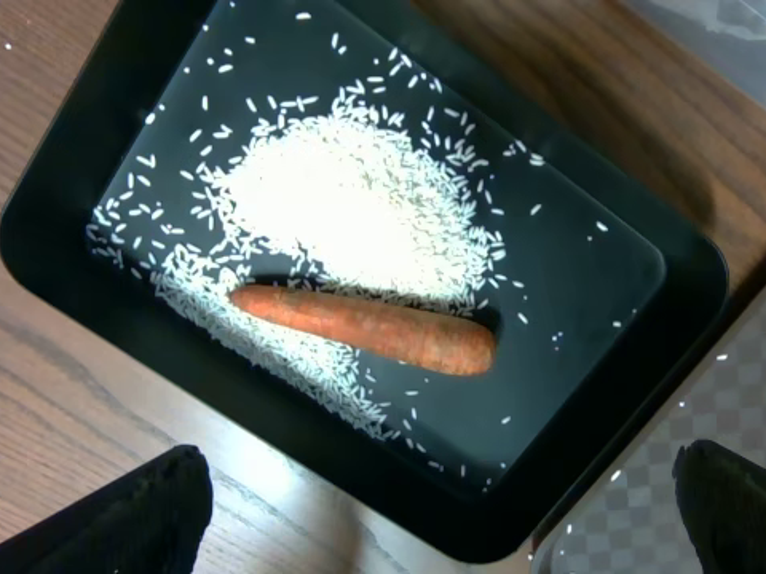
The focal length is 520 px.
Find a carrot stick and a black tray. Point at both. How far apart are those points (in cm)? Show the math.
Carrot stick: pixel (441, 343), depth ≈ 24.1 cm
Black tray: pixel (650, 270), depth ≈ 25.8 cm
Difference across the image ≈ 11.0 cm
Depth difference = 25.8 - 24.1 = 1.7 cm
Straight-line distance = sqrt(difference across the image^2 + depth difference^2) = sqrt(11.0^2 + 1.7^2) = 11.1 cm
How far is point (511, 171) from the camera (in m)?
0.247
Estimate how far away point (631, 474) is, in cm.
27.9
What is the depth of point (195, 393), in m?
0.230
